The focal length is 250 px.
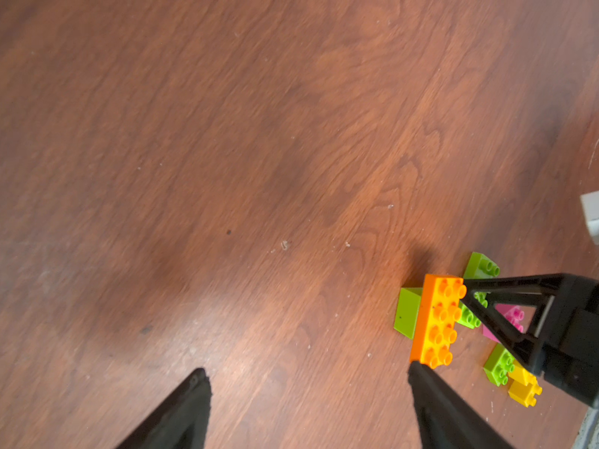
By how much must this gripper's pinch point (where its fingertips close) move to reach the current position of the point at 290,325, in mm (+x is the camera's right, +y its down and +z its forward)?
(-11, 7, 64)

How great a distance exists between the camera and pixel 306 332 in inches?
6.44

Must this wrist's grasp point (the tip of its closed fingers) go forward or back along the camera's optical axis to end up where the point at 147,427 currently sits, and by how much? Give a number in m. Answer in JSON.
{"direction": "back", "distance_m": 0.028}

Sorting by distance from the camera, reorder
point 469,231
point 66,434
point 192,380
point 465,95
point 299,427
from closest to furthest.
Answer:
point 192,380, point 66,434, point 299,427, point 465,95, point 469,231

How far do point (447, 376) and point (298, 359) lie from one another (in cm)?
17.3

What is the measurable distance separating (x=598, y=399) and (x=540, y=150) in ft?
0.750

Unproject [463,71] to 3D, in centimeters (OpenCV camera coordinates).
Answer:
(13.0, -11.3, 19.6)

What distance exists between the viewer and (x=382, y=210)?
0.178m

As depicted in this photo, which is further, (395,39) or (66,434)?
(395,39)

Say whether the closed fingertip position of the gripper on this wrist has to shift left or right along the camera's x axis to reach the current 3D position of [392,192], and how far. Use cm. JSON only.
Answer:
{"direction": "right", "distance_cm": 6.2}

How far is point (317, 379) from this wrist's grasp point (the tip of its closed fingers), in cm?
9.3

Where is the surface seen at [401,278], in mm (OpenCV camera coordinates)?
(80, 41, 194)

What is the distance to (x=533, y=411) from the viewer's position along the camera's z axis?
34.4 centimetres

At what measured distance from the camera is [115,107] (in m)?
0.110

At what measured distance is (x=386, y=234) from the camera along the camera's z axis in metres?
0.182

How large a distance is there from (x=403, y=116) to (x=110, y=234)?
0.184 meters

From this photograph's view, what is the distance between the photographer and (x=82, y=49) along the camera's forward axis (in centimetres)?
10.4

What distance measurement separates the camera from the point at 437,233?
20.5 centimetres

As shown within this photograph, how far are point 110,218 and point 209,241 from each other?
0.136ft

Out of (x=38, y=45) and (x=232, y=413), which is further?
(x=232, y=413)

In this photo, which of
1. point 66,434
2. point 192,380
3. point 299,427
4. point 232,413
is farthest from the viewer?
point 299,427

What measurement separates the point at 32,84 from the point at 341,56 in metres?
0.141

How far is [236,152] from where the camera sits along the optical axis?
0.132 meters

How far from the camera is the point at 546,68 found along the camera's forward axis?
0.246 meters

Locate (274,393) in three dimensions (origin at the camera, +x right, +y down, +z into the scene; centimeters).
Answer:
(-1.6, 10.1, 15.9)

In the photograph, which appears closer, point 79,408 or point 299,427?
point 79,408

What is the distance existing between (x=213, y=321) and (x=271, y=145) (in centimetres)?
9.4
